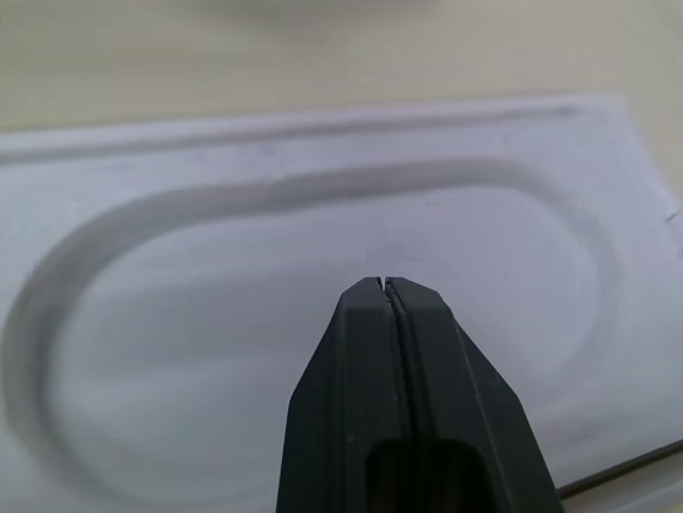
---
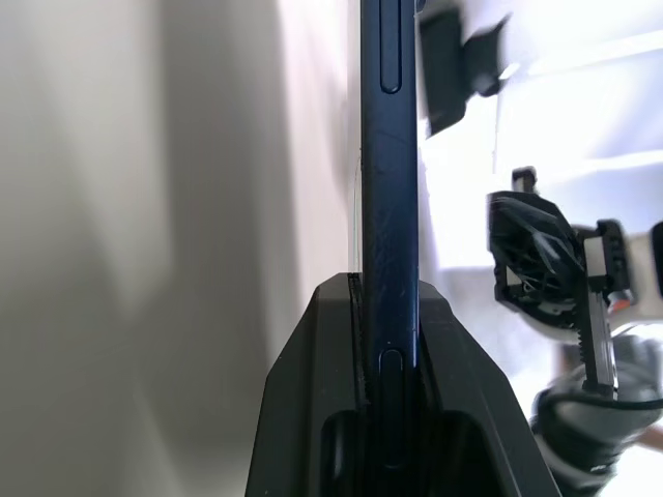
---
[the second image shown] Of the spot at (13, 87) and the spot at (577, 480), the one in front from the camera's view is the spot at (13, 87).
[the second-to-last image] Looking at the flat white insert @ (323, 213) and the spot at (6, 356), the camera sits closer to the spot at (6, 356).
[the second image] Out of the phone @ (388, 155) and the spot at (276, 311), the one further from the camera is the spot at (276, 311).
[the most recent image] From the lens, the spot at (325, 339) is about 0.070 meters away.
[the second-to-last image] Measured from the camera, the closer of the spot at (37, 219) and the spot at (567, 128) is the spot at (37, 219).
